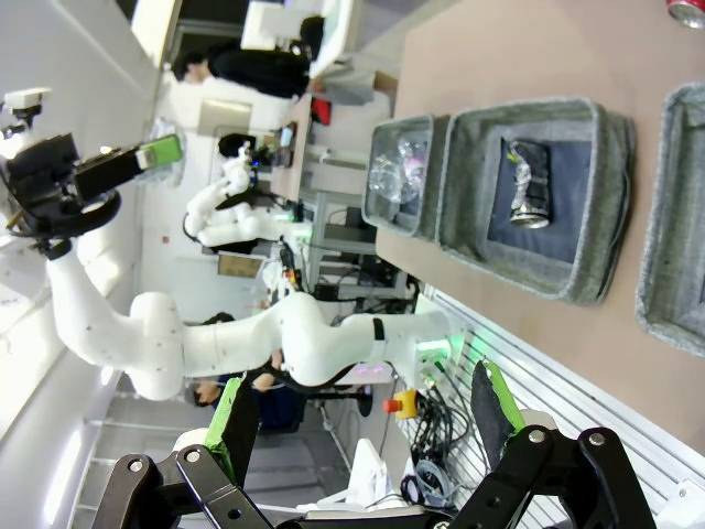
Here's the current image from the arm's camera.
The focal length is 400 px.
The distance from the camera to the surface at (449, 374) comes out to 36.1 inches.
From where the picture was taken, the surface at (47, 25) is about 68.4 inches away.
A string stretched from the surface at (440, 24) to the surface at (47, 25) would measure 104.6 inches.
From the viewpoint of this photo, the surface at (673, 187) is 10.9 inches away.
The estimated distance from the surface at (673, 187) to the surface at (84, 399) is 158.3 inches.
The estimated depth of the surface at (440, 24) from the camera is 30.3 inches.
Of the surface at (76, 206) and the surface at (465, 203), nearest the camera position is the surface at (76, 206).
